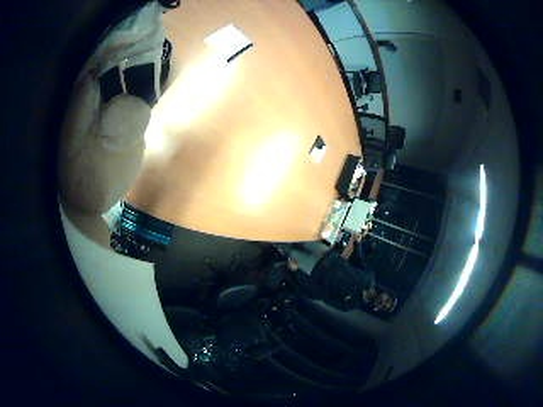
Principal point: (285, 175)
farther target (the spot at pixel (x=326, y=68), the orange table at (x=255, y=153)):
spot at pixel (x=326, y=68)
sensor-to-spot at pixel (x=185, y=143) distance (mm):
348
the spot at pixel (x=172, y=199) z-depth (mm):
348
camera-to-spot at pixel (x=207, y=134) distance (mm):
394
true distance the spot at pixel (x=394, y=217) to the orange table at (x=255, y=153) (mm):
5185
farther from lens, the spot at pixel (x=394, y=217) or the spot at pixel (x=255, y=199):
spot at pixel (x=394, y=217)
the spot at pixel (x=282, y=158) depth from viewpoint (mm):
663
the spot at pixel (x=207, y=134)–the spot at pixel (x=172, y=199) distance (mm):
267
